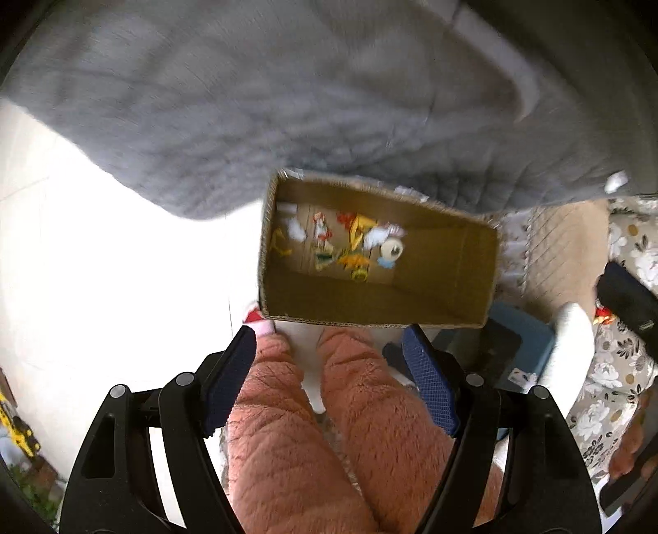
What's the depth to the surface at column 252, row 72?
0.109 metres.
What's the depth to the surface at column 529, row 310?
0.627 metres.
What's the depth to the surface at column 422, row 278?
0.605 metres.
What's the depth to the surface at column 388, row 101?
0.146 metres.
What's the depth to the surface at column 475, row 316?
0.416 metres.
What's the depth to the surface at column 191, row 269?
0.622 metres.
